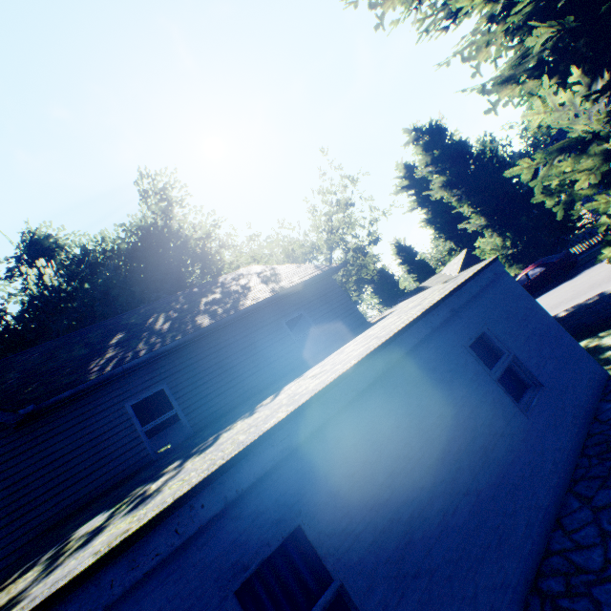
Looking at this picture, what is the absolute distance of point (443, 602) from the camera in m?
3.41

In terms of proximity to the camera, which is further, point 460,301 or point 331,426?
point 460,301

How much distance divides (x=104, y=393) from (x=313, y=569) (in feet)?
21.9

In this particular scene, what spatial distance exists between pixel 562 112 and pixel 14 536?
1318 cm

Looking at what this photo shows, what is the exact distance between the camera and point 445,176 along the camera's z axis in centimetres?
2406

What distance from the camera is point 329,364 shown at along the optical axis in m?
5.84

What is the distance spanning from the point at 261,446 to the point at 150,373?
5954 mm

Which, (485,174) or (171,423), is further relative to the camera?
(485,174)

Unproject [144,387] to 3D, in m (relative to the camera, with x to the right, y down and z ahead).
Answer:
(-4.22, 2.14, 8.02)

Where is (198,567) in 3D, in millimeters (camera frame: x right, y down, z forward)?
(-1013, 2471, 2881)

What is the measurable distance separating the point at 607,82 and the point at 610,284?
10.00 m

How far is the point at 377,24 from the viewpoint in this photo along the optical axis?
862 cm

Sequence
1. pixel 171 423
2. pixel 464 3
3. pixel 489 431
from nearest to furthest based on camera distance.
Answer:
1. pixel 489 431
2. pixel 464 3
3. pixel 171 423

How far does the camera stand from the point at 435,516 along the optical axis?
3875 millimetres

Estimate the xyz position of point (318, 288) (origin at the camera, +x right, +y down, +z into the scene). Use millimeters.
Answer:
(497, -644, 11773)

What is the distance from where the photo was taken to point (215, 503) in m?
3.13

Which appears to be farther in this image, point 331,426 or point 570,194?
point 570,194

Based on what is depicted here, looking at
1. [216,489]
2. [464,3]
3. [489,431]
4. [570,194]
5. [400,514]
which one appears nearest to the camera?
[216,489]

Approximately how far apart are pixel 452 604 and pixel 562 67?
363 inches

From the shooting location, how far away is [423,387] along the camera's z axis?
4.84m

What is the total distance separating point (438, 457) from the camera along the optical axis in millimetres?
4301

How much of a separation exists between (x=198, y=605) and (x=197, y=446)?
2.90 meters

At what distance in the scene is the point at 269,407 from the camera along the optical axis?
5031 millimetres
